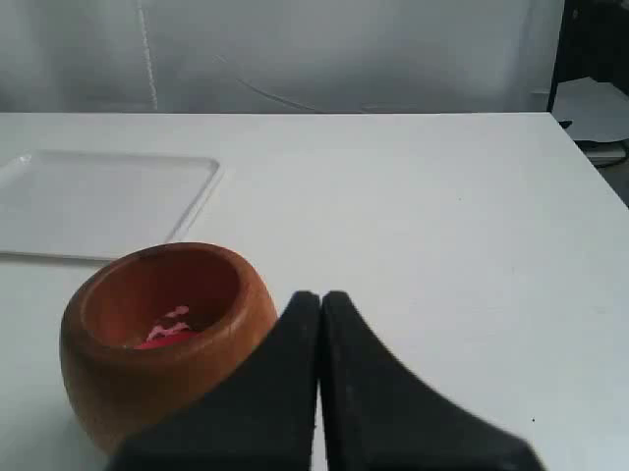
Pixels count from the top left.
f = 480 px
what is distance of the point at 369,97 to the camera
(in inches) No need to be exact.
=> 31 in
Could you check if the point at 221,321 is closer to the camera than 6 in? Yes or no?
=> no
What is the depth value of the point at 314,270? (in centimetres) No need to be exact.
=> 41 cm
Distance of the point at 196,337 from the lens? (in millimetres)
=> 210 mm
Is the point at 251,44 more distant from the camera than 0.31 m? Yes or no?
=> yes
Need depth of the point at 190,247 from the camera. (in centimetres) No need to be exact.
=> 27 cm
